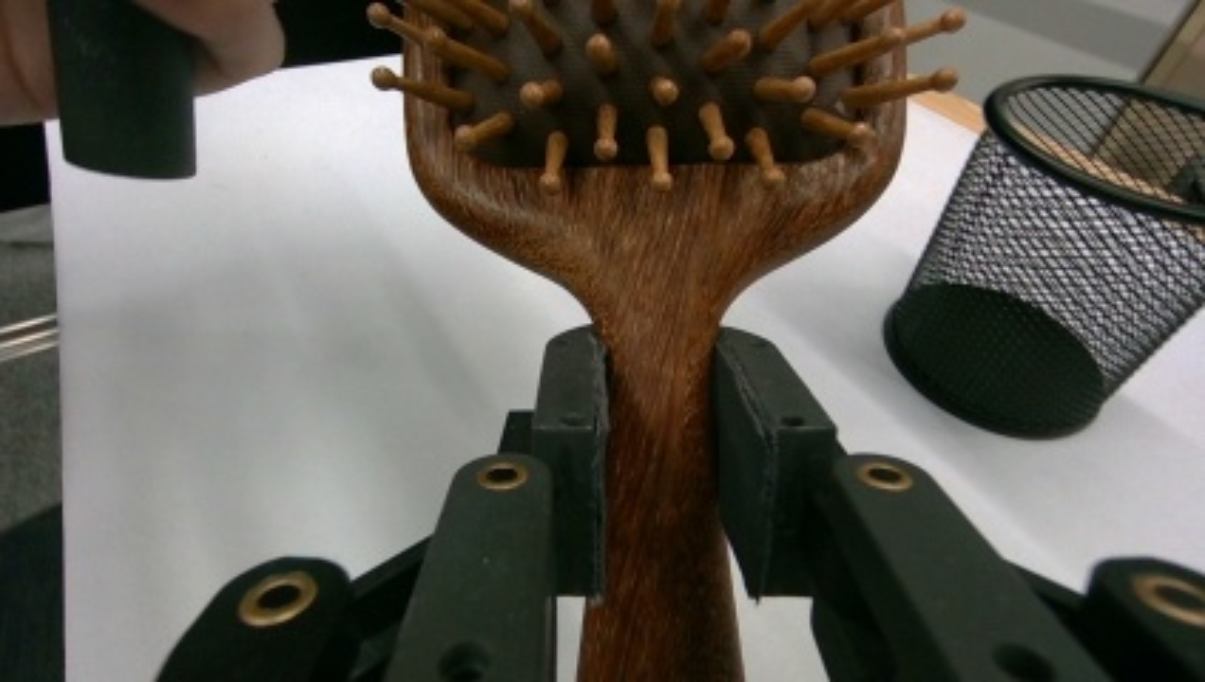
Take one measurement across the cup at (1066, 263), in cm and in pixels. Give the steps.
Physical span ≈ 12.7 cm
Endpoints: (989, 430), (1147, 91)
Span in pixels = √((1147 - 989)² + (430 - 91)²) = 374 px
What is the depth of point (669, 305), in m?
0.085
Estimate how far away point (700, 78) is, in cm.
8.4
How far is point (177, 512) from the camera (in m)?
0.181
